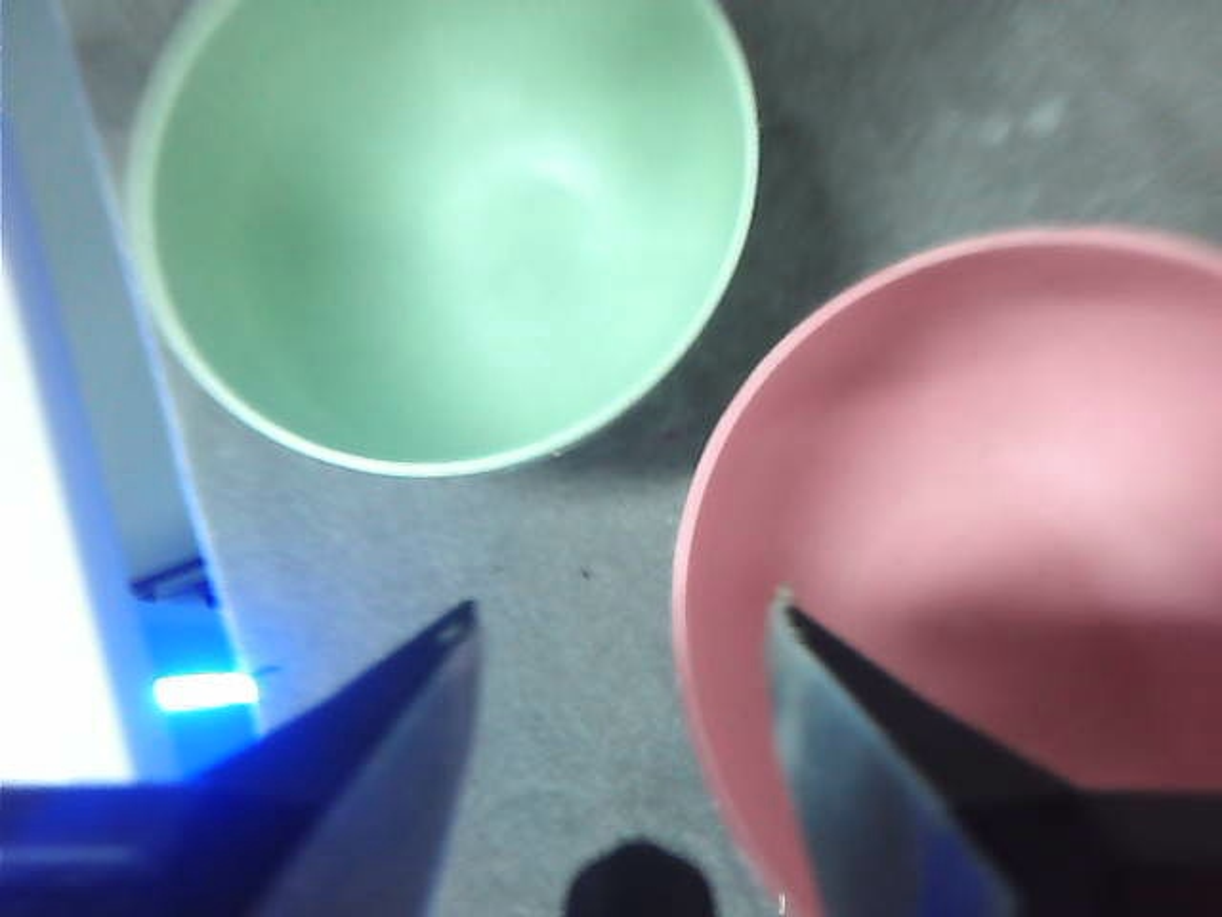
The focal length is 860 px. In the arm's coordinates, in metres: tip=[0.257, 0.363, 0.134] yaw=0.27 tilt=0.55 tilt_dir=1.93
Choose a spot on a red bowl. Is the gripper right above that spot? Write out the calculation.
Red bowl: pixel (991, 499)
Going straight down, the gripper lands at: (644, 617)
Offset right in the picture ~ 0.093 m
Offset up in the picture ~ 0.033 m
Picture right, in the arm's axes = (cos(yaw), sin(yaw)) = (cos(0.27), sin(0.27)) = (0.964, 0.267)
Picture up, in the arm's axes = (-sin(yaw), cos(yaw)) = (-0.267, 0.964)
Move = offset right * picture right + offset up * picture up = 0.093 * (0.964, 0.267) + 0.033 * (-0.267, 0.964) = (0.081, 0.057) m
New position = tip + move = (0.257, 0.363) + (0.081, 0.057) = (0.338, 0.420) m
Distance to move = sqrt(0.081**2 + 0.057**2) = 0.099 m
Lined up (within 0.02 m)? 0.099 >= 0.02, so no
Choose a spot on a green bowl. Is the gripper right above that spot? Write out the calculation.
Green bowl: pixel (449, 209)
Going straight down, the gripper lands at: (644, 617)
Offset right in the picture ~ -0.061 m
Offset up in the picture ~ 0.125 m
Picture right, in the arm's axes = (cos(yaw), sin(yaw)) = (cos(0.27), sin(0.27)) = (0.964, 0.267)
Picture up, in the arm's axes = (-sin(yaw), cos(yaw)) = (-0.267, 0.964)
Move = offset right * picture right + offset up * picture up = -0.061 * (0.964, 0.267) + 0.125 * (-0.267, 0.964) = (-0.092, 0.104) m
New position = tip + move = (0.257, 0.363) + (-0.092, 0.104) = (0.165, 0.467) m
Distance to move = sqrt((-0.092)**2 + 0.104**2) = 0.139 m
Lined up (within 0.02 m)? 0.139 >= 0.02, so no
